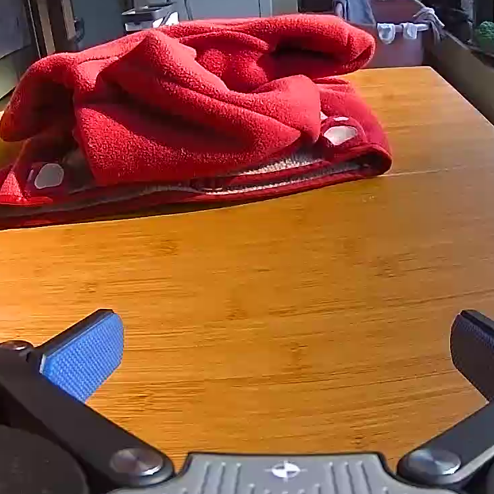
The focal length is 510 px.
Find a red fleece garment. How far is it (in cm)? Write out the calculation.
Position in the image: (186, 115)
Opposite edges: (157, 27), (178, 207)
Span in pixels = √((178 - 157)² + (207 - 27)²) = 181 px
Real span ≈ 13.6 cm
Depth = focal length · real span / span in pixels = 510 · 13.6 / 181 = 38.3 cm
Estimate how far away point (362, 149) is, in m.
0.396
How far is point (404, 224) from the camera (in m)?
0.348
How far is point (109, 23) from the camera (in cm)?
230.6
